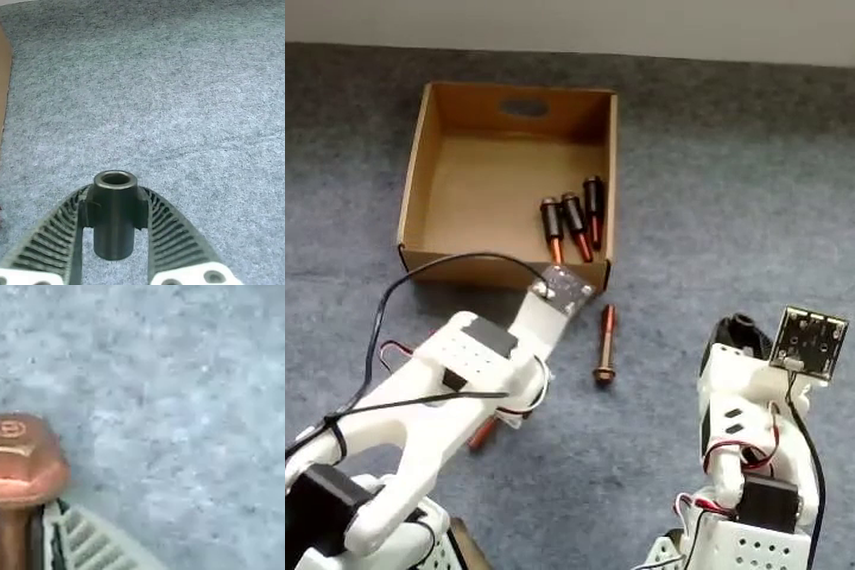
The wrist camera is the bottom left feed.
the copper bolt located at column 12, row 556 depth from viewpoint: 0.12 m
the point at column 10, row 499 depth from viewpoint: 0.11 m
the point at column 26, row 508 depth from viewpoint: 0.12 m
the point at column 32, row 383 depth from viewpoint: 0.12 m
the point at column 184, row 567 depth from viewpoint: 0.14 m
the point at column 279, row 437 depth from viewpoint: 0.13 m
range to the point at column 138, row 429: 0.12 m
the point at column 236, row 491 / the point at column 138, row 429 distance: 0.02 m
